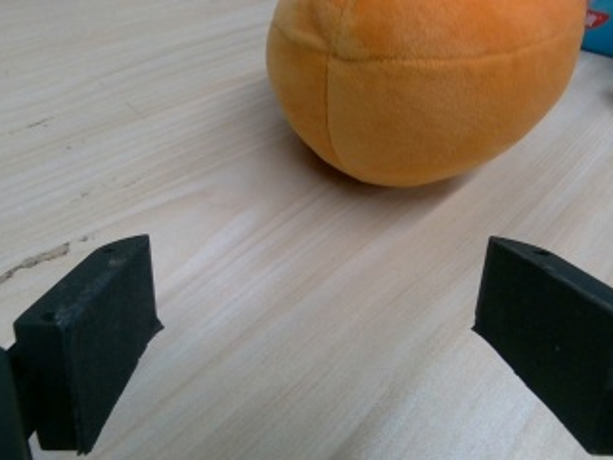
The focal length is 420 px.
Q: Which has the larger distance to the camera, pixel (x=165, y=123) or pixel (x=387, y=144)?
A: pixel (x=165, y=123)
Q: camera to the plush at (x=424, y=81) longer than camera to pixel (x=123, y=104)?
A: no
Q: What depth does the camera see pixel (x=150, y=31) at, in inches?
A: 10.9 inches
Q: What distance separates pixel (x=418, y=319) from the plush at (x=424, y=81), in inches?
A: 3.4 inches
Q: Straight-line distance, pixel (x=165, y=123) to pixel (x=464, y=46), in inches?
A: 5.9 inches
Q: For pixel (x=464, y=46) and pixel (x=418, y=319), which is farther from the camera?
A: pixel (x=418, y=319)
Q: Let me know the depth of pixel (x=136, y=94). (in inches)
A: 9.0 inches
